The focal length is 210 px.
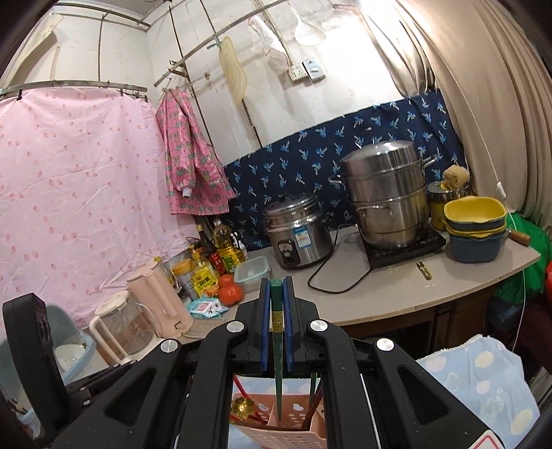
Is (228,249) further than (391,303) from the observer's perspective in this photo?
Yes

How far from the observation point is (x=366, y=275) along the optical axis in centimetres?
63.0

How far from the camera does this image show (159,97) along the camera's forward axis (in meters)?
1.038

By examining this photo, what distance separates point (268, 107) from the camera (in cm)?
101.3

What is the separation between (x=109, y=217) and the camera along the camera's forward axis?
2.221ft

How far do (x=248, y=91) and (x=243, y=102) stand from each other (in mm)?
74

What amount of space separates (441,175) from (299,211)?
2.155 ft

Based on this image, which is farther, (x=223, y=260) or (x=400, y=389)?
(x=223, y=260)

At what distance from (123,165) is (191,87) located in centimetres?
69.4

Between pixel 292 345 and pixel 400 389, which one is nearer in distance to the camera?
pixel 400 389

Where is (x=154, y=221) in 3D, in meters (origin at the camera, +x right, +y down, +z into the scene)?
(-0.608, -0.052, 0.927)

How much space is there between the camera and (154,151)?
0.949 metres

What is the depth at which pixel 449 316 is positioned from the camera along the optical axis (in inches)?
21.10

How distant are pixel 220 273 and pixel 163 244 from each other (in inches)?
12.82

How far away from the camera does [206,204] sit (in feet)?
3.602

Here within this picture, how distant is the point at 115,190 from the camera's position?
71.9cm

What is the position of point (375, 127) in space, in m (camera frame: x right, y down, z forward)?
(0.440, -0.468, 0.803)

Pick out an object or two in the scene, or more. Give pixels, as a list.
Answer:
- pink perforated plastic utensil caddy [276,426]
- dark green chopstick [278,348]
